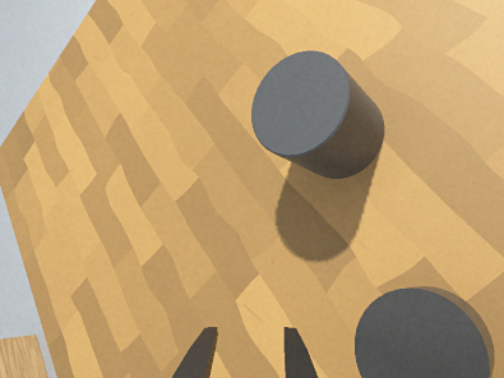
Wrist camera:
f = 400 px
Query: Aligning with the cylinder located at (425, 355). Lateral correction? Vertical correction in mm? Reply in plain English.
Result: Correction is 63 mm to the right and 5 mm down.
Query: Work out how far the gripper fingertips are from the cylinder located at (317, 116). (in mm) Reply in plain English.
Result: Looks like 86 mm.
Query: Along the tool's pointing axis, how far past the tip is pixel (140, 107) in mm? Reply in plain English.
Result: That'd be 169 mm.
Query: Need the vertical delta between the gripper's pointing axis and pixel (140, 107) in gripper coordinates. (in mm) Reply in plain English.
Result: Go 72 mm up.
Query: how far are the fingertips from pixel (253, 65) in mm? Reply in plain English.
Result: About 159 mm from pixel (253, 65).
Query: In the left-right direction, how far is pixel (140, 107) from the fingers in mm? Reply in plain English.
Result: Something like 90 mm to the left.
